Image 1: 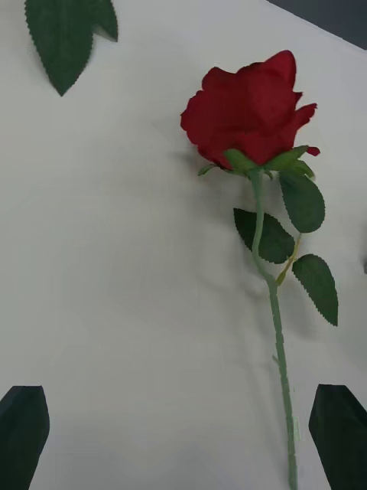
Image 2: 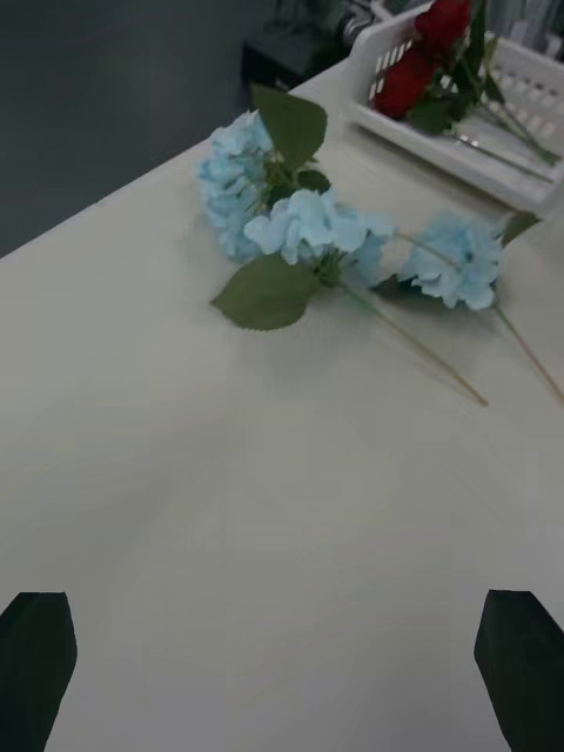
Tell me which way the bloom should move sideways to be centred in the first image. Left.
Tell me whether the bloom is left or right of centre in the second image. Right.
